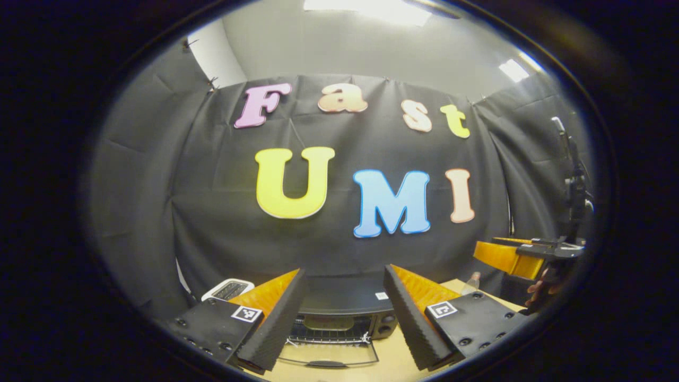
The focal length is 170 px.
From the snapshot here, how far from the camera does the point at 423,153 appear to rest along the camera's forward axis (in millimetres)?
708

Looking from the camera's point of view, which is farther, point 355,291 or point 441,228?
point 441,228

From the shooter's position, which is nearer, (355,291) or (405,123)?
(355,291)

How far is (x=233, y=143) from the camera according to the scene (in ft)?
2.19

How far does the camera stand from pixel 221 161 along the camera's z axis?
646mm

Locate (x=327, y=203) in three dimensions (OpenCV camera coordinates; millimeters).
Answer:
(-52, 44, 668)

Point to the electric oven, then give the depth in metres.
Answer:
(340,313), 0.319 metres

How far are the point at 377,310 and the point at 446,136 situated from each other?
2.915 feet

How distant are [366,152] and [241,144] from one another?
580 millimetres

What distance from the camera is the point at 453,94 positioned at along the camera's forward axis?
0.60 metres

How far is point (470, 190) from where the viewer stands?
0.69 meters

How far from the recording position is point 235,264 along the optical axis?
60.2cm

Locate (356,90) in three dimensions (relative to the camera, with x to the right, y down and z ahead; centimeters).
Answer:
(8.6, -63.1, 75.0)

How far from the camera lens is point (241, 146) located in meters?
0.67

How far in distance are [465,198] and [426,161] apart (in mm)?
303

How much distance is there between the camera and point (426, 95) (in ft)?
2.19

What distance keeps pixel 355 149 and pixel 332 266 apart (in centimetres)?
57.0

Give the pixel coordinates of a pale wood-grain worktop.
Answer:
(393, 361)

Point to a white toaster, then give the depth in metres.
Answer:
(228, 288), 0.400 metres

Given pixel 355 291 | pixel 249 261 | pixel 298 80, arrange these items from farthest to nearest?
pixel 298 80 → pixel 249 261 → pixel 355 291
